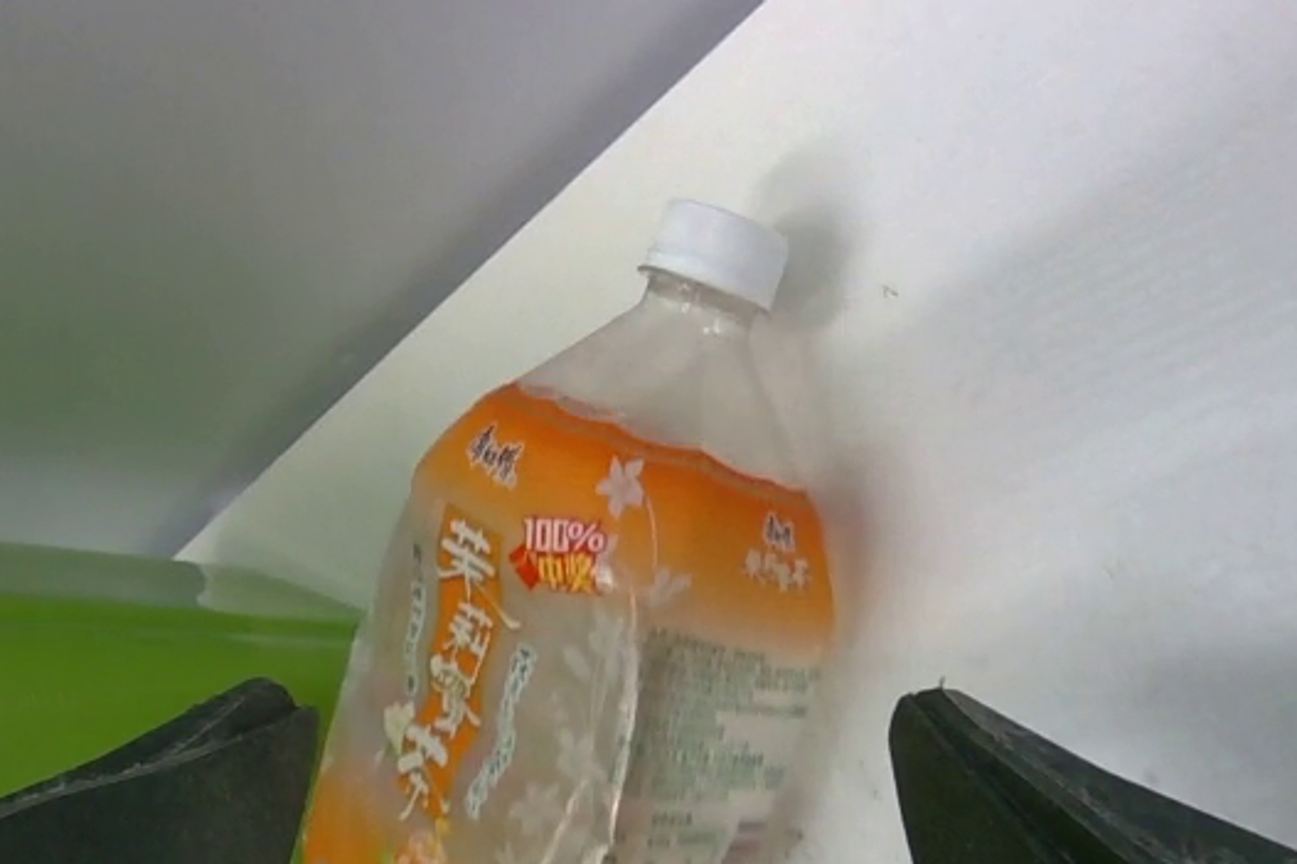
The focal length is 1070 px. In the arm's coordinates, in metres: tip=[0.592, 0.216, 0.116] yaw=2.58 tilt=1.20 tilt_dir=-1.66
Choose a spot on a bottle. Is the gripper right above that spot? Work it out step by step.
Bottle: at (564, 752)
Going straight down, the gripper lands at: (972, 699)
Offset right in the picture ≈ -0.054 m
Offset up in the picture ≈ -0.010 m
Picture right, in the arm's axes = (cos(yaw), sin(yaw)) = (cos(2.58), sin(2.58)) = (-0.846, 0.533)
Picture up, in the arm's axes = (-sin(yaw), cos(yaw)) = (-0.533, -0.846)
Move = offset right × picture right + offset up × picture up = -0.054 × (-0.846, 0.533) + (-0.010) × (-0.533, -0.846) = (0.051, -0.020) m
New position = tip + move = (0.592, 0.216) + (0.051, -0.020) = (0.643, 0.196) m
Length of the move = √(0.051² + (-0.020)²) = 0.055 m
Lined up (within 0.02 m)? 0.055 ≥ 0.02, so no
